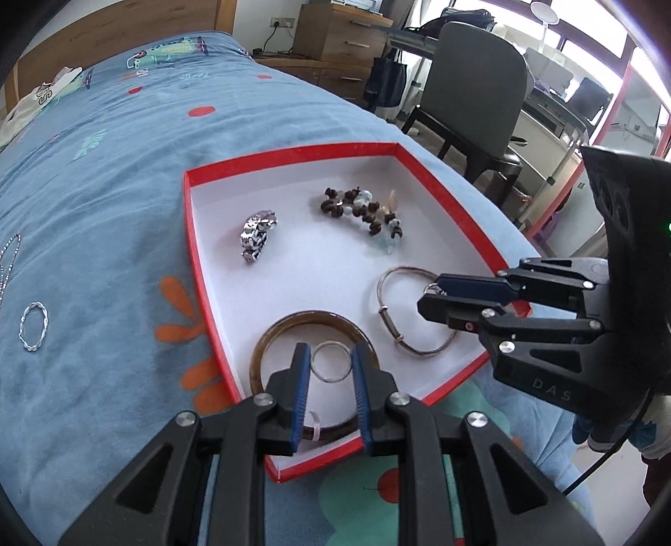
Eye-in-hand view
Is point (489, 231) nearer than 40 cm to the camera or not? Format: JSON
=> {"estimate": true}
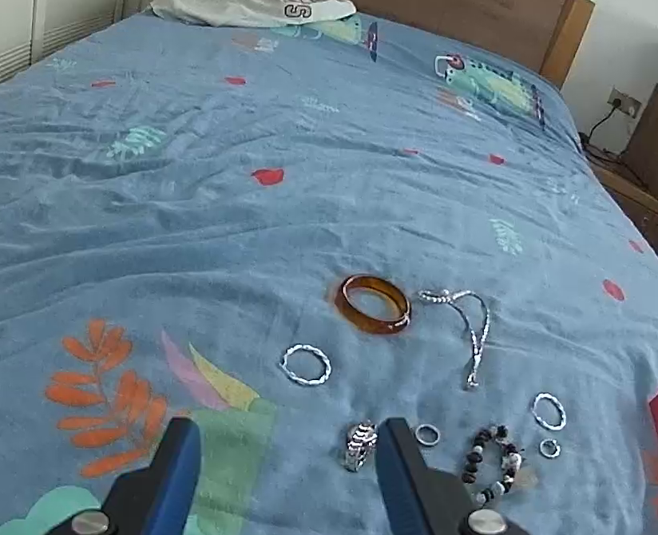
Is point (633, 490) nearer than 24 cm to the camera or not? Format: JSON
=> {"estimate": false}
